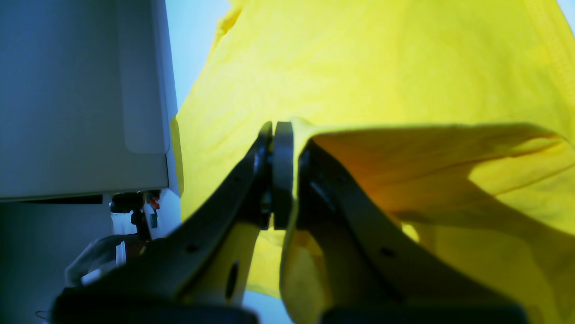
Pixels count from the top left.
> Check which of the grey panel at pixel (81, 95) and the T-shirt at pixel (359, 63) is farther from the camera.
The grey panel
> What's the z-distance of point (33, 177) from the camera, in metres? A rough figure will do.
0.56 m
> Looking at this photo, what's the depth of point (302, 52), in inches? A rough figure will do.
11 in
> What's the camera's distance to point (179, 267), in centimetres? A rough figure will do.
5 cm
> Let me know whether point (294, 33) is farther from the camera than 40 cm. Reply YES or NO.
NO
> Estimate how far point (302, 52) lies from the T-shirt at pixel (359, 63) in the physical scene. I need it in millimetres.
80 mm
